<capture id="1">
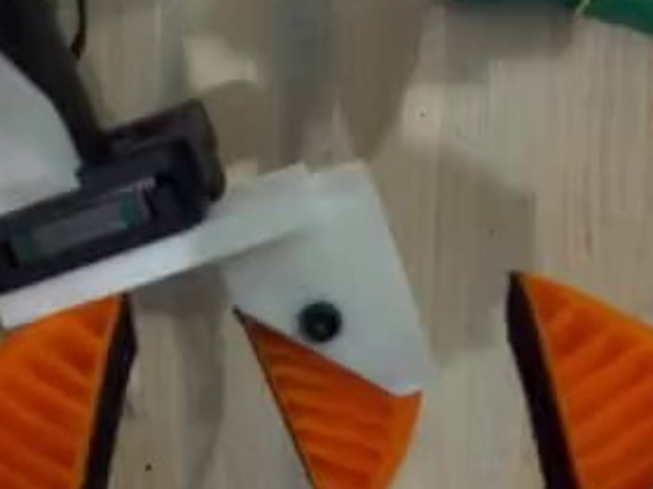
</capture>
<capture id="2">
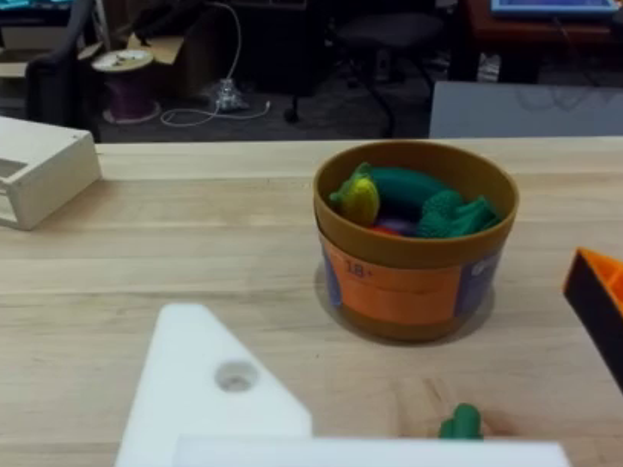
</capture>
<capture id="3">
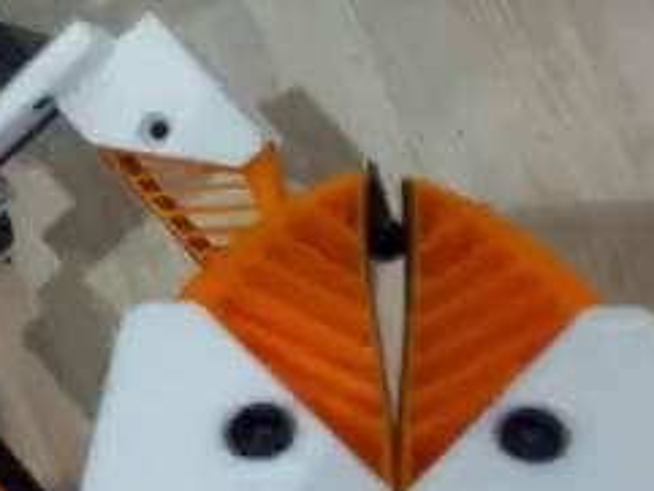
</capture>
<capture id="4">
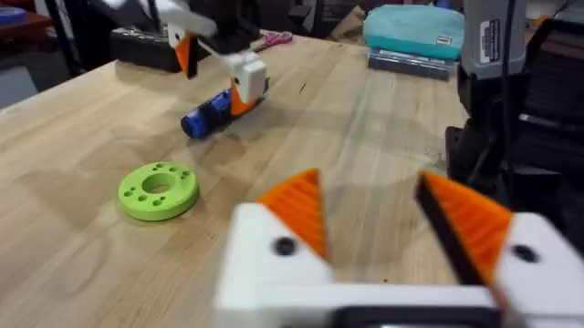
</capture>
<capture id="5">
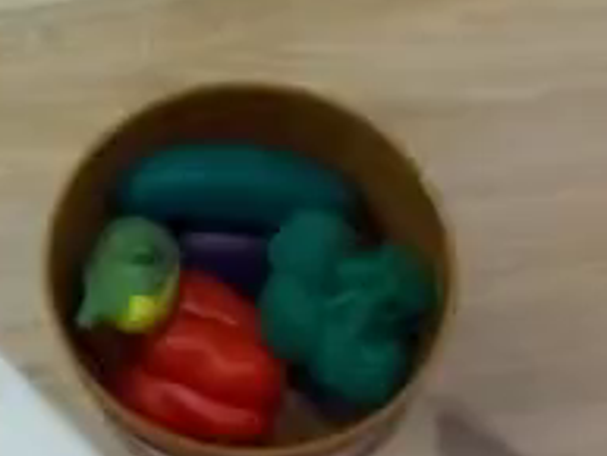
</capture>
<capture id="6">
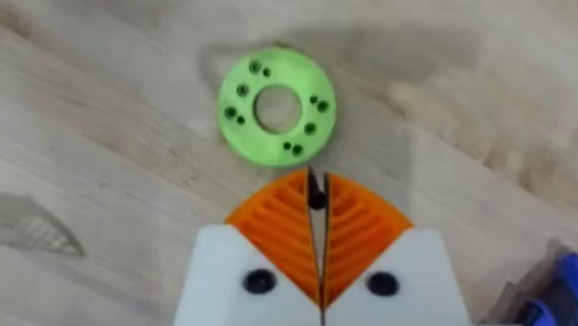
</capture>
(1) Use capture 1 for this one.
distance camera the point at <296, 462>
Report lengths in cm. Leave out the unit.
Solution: 40.4
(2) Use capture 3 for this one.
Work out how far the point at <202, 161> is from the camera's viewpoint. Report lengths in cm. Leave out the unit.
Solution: 29.3
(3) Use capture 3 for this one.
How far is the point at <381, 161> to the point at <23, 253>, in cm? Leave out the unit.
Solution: 18.2
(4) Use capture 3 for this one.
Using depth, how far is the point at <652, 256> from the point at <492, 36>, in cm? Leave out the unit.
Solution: 12.3
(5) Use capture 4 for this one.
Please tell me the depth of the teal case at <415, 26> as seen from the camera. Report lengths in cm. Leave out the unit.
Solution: 74.0
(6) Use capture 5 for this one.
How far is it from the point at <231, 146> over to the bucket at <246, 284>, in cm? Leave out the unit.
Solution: 5.5
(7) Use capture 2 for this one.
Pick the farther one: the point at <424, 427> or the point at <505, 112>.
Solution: point at <505, 112>
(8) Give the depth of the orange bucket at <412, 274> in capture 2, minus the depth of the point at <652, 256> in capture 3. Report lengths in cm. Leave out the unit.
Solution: -8.8
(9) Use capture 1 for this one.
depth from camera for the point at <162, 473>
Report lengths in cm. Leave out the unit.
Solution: 40.4
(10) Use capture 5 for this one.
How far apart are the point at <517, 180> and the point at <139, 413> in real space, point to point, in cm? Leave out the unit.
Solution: 20.3
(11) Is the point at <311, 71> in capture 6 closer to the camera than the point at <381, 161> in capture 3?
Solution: yep
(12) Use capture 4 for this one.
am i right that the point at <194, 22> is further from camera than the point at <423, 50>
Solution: nope
